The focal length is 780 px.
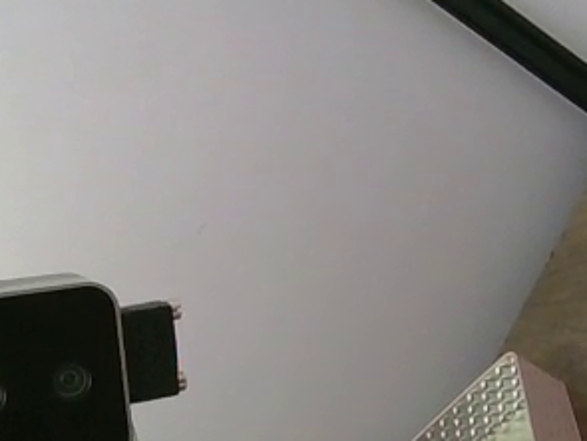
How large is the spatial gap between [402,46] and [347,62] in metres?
0.064

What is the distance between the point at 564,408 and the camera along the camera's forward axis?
22.53 inches

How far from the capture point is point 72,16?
2.455 feet

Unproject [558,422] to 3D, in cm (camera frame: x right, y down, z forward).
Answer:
(18.8, 14.4, 54.9)

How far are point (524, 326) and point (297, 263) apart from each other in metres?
0.222

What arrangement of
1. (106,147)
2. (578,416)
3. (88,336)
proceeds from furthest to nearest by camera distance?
(106,147) → (578,416) → (88,336)

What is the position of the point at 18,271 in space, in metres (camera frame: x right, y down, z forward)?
(-0.253, 0.047, 0.703)

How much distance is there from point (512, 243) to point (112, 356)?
2.352ft

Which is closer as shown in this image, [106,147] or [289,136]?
[106,147]

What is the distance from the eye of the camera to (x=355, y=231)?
0.791 m

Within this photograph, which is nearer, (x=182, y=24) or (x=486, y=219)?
(x=182, y=24)

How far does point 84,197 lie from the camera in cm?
72.8

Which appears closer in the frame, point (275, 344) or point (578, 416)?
point (578, 416)

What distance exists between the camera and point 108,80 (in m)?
0.749

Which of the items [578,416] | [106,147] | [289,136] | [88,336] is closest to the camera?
[88,336]

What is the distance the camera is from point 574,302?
0.673 m

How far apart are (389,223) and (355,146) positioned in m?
0.085

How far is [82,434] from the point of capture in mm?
165

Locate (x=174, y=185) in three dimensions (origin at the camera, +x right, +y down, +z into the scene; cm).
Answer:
(-11.5, -3.2, 75.1)

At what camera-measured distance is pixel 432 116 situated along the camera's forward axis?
2.722 feet

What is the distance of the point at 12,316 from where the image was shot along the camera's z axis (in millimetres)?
160

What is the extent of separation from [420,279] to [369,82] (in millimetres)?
207

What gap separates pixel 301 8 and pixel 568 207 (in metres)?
0.352
